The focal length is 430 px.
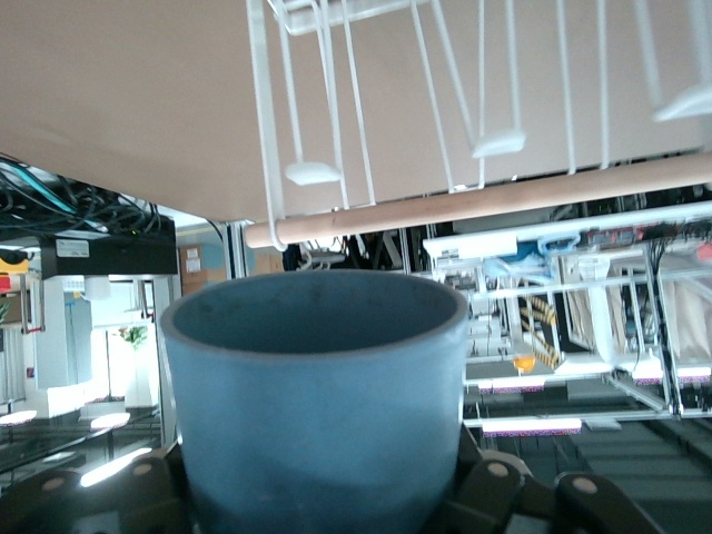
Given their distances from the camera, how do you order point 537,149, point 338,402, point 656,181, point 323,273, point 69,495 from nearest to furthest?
point 338,402 < point 69,495 < point 323,273 < point 656,181 < point 537,149

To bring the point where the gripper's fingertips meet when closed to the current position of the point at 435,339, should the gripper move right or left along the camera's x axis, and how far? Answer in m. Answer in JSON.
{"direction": "right", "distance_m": 0.025}

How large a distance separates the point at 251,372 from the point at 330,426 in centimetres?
1.8

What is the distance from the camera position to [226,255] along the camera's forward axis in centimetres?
96.7

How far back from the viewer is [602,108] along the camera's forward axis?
1.713 ft

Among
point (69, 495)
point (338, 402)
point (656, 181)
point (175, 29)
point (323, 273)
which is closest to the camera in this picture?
point (338, 402)

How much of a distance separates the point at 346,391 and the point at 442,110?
492mm

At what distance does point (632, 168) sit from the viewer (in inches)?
7.60

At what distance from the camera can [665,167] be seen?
18.9 cm

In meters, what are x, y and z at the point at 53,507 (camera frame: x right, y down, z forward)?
(-0.067, 0.052, 0.094)

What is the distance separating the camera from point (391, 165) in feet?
2.259

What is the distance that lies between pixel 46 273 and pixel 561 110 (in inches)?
34.08

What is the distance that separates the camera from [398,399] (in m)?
0.082

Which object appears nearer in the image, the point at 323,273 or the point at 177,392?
the point at 177,392

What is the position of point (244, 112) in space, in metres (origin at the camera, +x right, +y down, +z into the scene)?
(-0.123, -0.170, 0.460)

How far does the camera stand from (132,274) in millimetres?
840

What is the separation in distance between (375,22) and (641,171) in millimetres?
239

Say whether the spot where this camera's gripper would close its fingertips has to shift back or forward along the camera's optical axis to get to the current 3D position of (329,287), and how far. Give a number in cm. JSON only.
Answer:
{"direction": "back", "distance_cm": 2.7}

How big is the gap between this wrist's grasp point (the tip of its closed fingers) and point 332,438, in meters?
0.091

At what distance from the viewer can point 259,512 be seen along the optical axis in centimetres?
8.4

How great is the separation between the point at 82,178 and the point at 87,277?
0.855 feet

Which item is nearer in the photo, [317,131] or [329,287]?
[329,287]

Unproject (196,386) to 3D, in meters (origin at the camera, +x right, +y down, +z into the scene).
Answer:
(-0.032, 0.022, 0.084)

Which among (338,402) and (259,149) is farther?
(259,149)

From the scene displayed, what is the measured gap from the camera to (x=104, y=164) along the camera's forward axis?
0.556 meters

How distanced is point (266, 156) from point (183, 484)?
6.75 inches

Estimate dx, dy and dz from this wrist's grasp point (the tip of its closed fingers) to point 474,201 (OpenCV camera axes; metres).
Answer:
(0.066, -0.096, 0.045)
